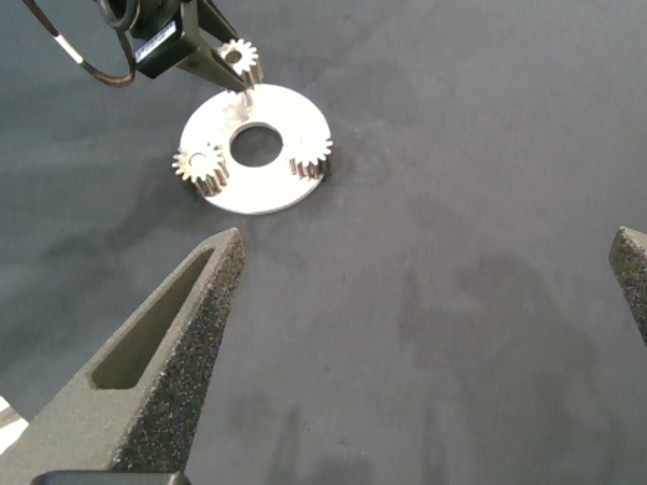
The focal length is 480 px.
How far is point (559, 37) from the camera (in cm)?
52.1
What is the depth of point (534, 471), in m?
0.365
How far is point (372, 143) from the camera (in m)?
0.460
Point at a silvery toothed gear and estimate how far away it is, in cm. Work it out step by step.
Pixel: (309, 153)
Opposite edges: (288, 158), (328, 158)
Apparent size = 328 - 288 = 40 px
Physical size ~ 3.5 cm
Distance from the camera = focal length * physical size / apparent size = 480 * 3.5 / 40 = 42.0 cm
